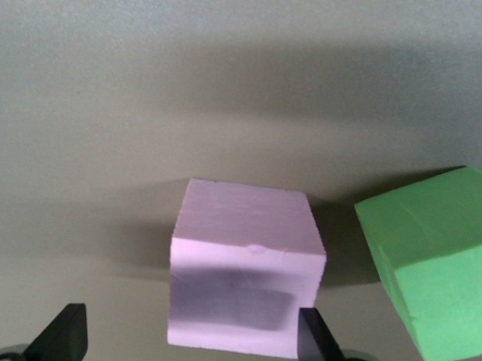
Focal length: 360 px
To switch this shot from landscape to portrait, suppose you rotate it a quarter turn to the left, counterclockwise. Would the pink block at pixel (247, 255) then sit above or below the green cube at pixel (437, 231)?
Below.
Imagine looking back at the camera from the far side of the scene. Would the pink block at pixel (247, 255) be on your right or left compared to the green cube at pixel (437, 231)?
Right.
